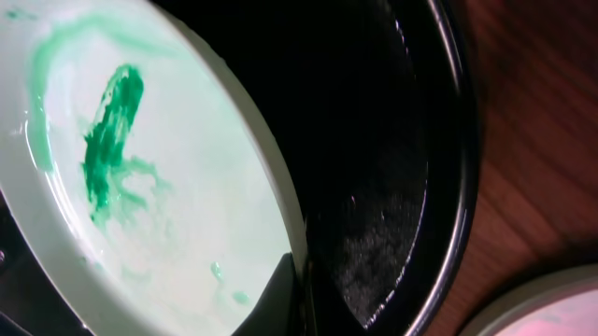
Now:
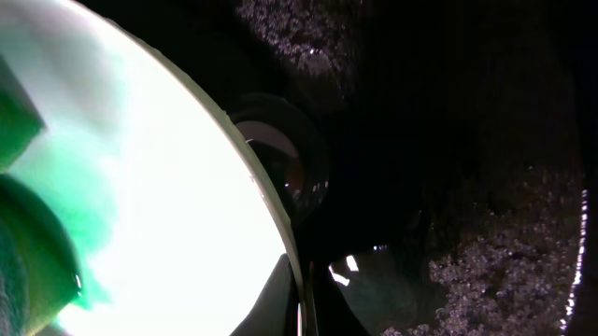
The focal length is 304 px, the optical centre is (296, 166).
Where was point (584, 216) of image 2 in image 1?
[418, 226]
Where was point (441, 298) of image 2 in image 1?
[343, 258]
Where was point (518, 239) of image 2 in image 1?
[389, 232]
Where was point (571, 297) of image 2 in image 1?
[403, 267]
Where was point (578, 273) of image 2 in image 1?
[409, 255]
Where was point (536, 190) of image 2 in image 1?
[402, 208]
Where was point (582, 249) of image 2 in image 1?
[414, 243]
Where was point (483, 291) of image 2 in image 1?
[366, 258]
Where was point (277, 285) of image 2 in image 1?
on the gripper
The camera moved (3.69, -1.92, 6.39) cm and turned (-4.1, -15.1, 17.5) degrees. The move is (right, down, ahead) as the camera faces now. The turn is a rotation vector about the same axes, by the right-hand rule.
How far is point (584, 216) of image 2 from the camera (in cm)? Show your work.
Same point in image 1: (418, 226)
Lens distortion: small
Without the rotation = (418, 226) rotated by (4.1, 15.1, -17.5) degrees = (534, 153)
Parallax in y = 153 - 216 = -63 px
Pixels from centre = 153 - 166 = -13 px
Depth = (focal length · move down - pixels from centre · move ahead) / parallax = (304 · (-1.92) - (-13) · 6.39) / (-63) = (-583.68 - (-83.07)) / (-63) = -500.61 / (-63) = 7.9 cm
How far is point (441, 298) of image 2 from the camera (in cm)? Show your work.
Same point in image 1: (343, 258)
Lens distortion: small
Without the rotation = (343, 258) rotated by (4.1, 15.1, -17.5) degrees = (453, 210)
Parallax in y = 210 - 298 = -88 px
Pixels from centre = 210 - 166 = 44 px
Depth = (focal length · move down - pixels from centre · move ahead) / parallax = (304 · (-1.92) - 44 · 6.39) / (-88) = (-583.68 - 281.16) / (-88) = -864.84 / (-88) = 9.8 cm
